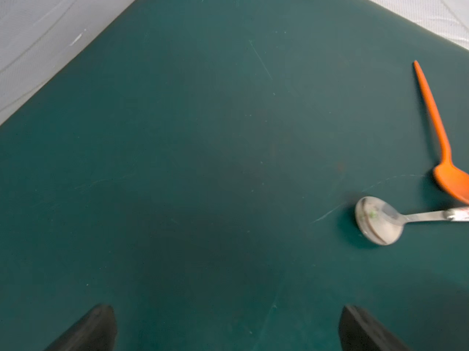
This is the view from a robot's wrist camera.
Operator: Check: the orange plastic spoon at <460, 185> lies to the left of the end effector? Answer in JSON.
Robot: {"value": false}
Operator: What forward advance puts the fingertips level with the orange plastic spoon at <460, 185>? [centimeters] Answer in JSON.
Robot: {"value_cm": 13.1}
